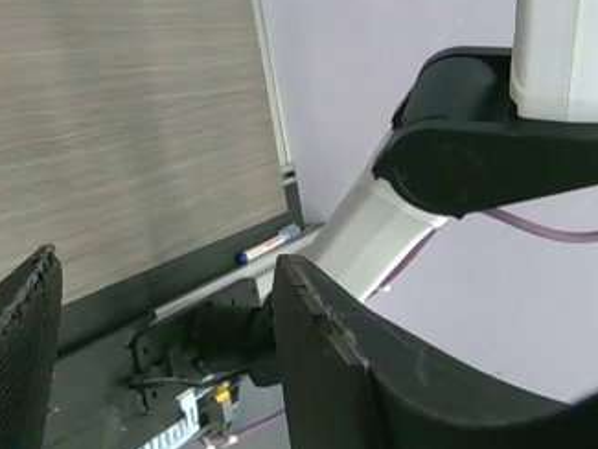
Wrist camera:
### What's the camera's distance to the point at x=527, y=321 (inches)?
35.1 inches

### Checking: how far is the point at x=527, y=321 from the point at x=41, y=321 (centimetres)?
83.5 centimetres

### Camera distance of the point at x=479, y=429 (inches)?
2.1 inches

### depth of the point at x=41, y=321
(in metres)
0.118 metres

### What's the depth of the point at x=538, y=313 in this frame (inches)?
34.8 inches

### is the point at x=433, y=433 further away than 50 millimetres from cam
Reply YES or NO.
YES

